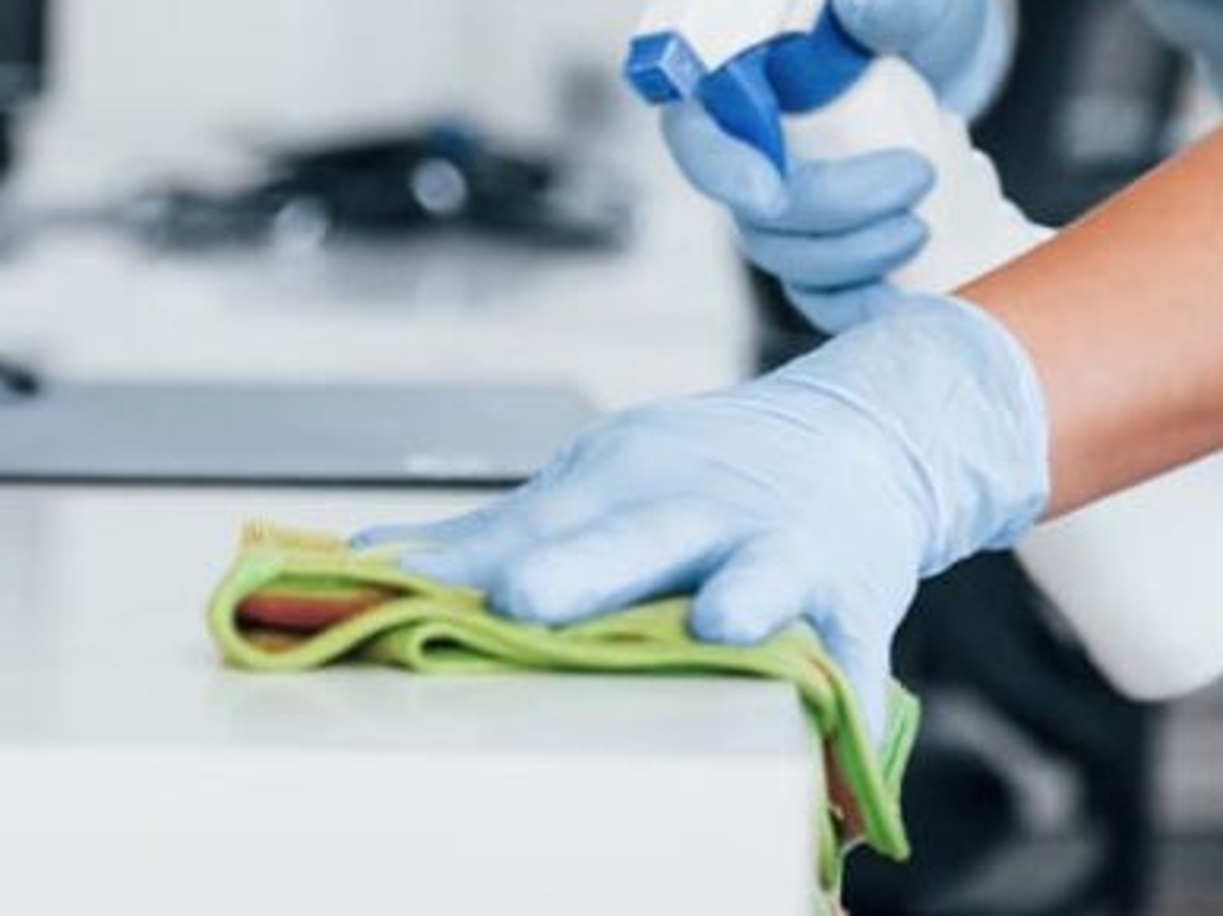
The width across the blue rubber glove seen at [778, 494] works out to 9 centimeters.
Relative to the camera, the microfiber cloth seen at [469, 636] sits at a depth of 130 centimeters.
